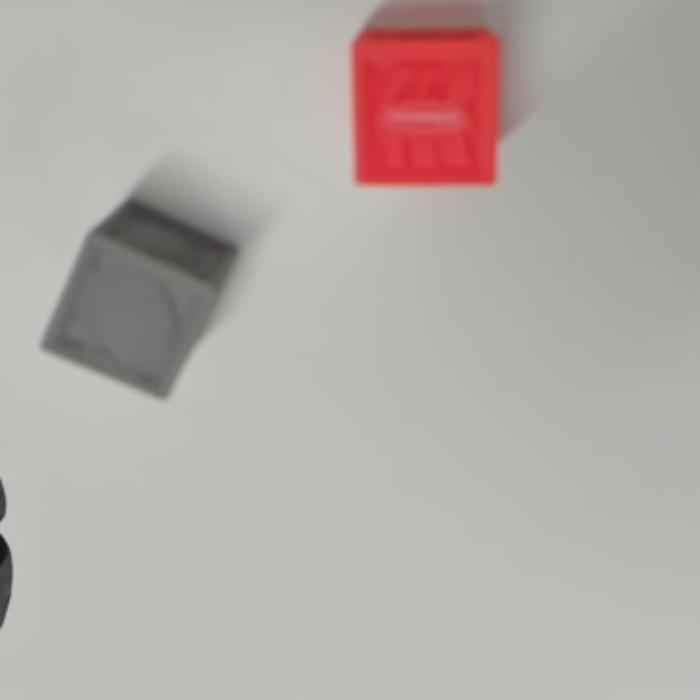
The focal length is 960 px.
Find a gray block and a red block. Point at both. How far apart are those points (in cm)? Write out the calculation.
Gray block: pixel (141, 293), depth ≈ 37.8 cm
Red block: pixel (423, 82), depth ≈ 35.2 cm
Gap across the image ≈ 13.6 cm
Depth gap = 37.8 - 35.2 = 2.6 cm
Distance = √(gap across the image² + depth gap²) = √(13.6² + 2.6²) = 13.8 cm
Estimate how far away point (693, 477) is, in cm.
45.8
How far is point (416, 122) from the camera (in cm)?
35.6
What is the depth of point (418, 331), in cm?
43.6
